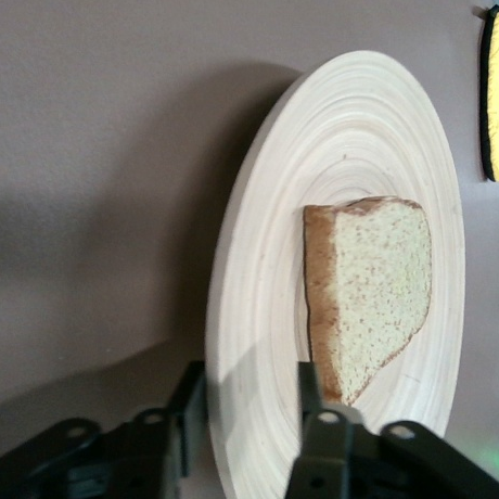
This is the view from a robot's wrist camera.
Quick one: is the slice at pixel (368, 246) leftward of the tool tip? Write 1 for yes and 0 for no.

0

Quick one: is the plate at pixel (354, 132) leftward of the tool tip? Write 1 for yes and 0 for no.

0

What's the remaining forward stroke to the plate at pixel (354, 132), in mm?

100 mm

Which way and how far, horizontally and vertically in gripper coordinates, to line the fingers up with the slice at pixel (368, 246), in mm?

right: 64 mm, up: 52 mm

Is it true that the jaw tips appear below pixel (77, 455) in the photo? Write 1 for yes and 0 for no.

0

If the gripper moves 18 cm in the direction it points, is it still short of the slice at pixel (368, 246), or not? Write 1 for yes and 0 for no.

0

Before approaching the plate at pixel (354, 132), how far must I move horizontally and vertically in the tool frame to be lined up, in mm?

right: 55 mm, up: 120 mm

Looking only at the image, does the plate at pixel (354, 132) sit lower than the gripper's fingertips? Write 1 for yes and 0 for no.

0

